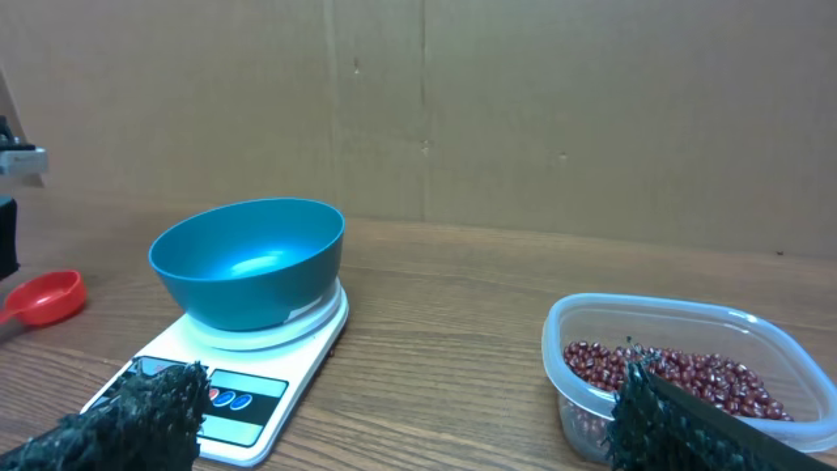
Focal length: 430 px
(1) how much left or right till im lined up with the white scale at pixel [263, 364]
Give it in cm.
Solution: Left 12.3 centimeters
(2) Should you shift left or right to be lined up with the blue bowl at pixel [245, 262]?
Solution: Left
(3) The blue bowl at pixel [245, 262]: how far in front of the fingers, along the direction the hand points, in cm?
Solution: 32.3 centimeters
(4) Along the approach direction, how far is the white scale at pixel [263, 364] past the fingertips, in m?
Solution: 0.194 meters
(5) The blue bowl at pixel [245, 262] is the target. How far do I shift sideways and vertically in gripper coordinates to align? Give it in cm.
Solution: Left 18.3 centimeters; down 14.3 centimeters
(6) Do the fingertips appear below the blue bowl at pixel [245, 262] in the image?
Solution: Yes
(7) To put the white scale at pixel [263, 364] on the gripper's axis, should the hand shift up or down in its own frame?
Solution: Down
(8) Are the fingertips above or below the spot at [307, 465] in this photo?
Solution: Above
